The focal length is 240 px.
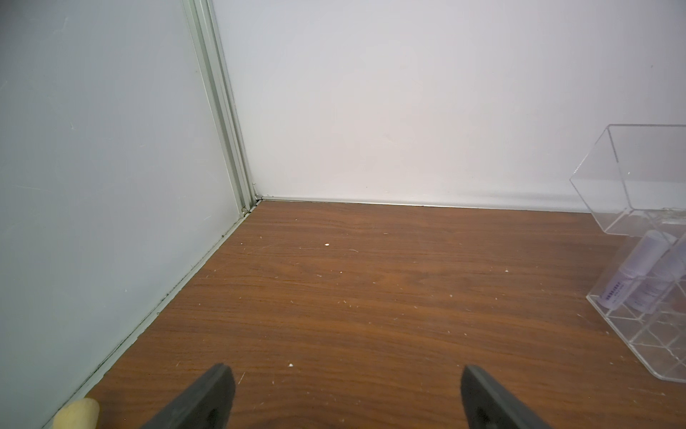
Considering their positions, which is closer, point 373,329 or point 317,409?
point 317,409

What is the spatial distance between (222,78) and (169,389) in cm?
42.7

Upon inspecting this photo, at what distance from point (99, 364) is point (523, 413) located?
0.364m

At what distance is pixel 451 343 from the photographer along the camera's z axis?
0.233 meters

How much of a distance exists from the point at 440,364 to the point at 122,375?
28.8 cm

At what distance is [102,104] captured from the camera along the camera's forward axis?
25.2 centimetres

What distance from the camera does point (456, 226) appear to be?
403mm

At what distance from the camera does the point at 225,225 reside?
1.479 ft

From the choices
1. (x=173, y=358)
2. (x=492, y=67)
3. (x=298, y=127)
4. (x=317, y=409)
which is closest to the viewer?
(x=317, y=409)

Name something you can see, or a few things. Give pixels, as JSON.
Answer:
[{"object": "organizer", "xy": [653, 334]}]

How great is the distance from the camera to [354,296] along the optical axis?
28.5 cm

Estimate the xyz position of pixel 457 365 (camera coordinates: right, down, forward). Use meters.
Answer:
(0.102, 0.110, 0.216)

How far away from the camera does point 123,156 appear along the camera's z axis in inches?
10.82

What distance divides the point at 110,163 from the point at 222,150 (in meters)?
0.187

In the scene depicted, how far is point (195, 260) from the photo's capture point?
0.378m

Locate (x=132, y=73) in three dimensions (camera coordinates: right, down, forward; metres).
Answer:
(-0.246, -0.175, 0.281)

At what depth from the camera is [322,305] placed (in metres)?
0.275
